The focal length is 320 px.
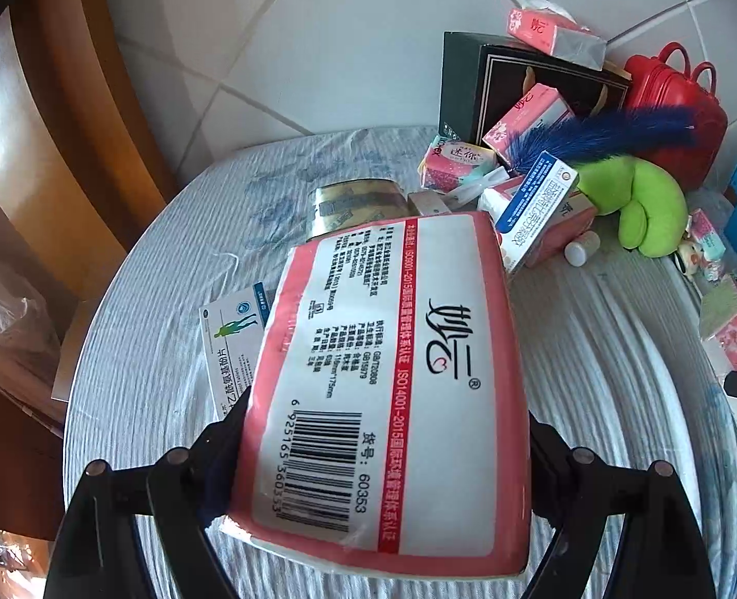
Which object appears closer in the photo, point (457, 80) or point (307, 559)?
point (307, 559)

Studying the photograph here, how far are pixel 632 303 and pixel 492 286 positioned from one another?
0.305 meters

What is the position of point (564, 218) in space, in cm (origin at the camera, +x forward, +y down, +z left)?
(26.9, -8.2, -19.6)

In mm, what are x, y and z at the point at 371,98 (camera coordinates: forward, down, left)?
(446, -328, -2)

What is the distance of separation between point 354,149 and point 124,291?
381mm

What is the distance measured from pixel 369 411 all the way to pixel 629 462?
26.8cm

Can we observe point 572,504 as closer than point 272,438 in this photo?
Yes

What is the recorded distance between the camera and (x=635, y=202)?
0.885 ft

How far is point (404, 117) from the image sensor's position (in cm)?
47.6

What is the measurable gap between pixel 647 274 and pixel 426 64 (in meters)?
0.440

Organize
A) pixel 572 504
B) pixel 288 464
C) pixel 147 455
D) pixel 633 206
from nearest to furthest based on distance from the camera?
1. pixel 572 504
2. pixel 288 464
3. pixel 147 455
4. pixel 633 206

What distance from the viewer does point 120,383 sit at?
253mm

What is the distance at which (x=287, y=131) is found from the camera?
485 mm

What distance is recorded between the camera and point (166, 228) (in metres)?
0.381

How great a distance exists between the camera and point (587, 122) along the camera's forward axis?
25.5 centimetres

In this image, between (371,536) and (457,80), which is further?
(457,80)

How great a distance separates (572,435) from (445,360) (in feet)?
0.690

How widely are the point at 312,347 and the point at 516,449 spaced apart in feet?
0.212

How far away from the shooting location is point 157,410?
0.780 ft

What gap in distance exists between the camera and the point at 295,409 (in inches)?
3.33

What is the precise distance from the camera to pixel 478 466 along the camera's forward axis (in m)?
0.063

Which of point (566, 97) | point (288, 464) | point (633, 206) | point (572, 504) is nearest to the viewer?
point (572, 504)

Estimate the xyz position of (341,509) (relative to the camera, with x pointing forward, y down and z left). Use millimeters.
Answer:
(65, 51, 7)
